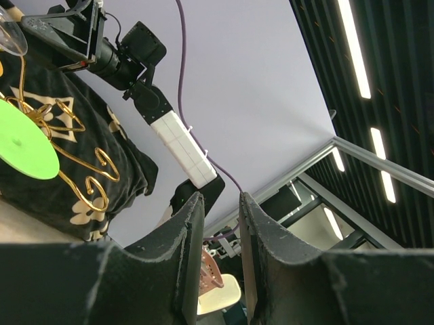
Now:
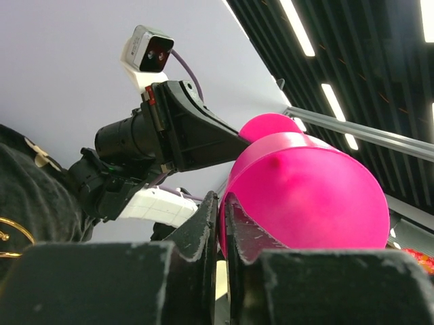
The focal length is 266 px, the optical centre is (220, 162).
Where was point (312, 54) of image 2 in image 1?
[368, 97]
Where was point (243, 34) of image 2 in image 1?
[307, 60]
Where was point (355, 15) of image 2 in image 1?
[422, 67]
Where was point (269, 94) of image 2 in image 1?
[318, 120]
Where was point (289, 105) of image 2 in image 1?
[335, 135]
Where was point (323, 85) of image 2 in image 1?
[372, 129]
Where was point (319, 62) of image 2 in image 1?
[373, 105]
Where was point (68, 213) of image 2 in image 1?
[123, 176]
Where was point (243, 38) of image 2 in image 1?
[307, 65]
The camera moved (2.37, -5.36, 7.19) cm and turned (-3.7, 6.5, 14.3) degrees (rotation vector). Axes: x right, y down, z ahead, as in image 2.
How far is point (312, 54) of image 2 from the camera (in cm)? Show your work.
In image 1: (368, 97)
Lens distortion: small
With the camera's turn undone = (368, 97) rotated by (3.7, -6.5, -14.3) degrees = (312, 52)
Shift in y = 52 - 54 = -2 px, too small to triangulate
Estimated depth ≈ 249.4 cm
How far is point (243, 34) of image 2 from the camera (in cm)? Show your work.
In image 1: (307, 60)
Lens distortion: small
With the camera's turn undone = (307, 60) rotated by (3.7, -6.5, -14.3) degrees = (247, 28)
Shift in y = 28 - 34 = -6 px, too small to triangulate
Estimated depth ≈ 82.0 cm
